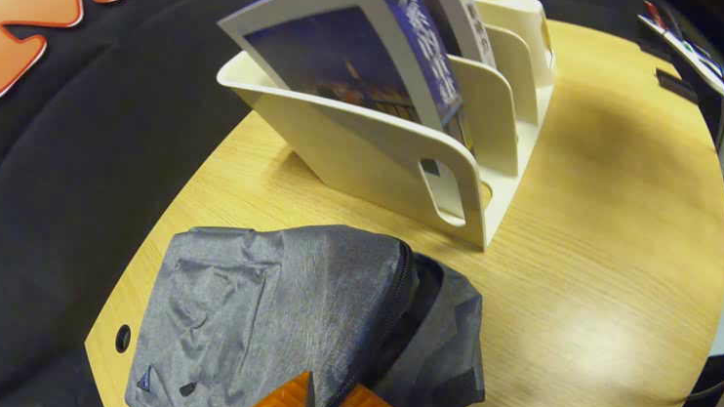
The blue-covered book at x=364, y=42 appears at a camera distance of 16.1 cm.
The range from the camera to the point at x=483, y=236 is 24.2 cm.
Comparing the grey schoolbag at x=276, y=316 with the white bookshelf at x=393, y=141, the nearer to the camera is the white bookshelf.
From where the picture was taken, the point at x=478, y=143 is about 27.8 cm away.
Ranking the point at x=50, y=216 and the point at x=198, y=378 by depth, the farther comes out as the point at x=50, y=216.
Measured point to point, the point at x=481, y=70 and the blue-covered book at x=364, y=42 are 9.3 cm apart.
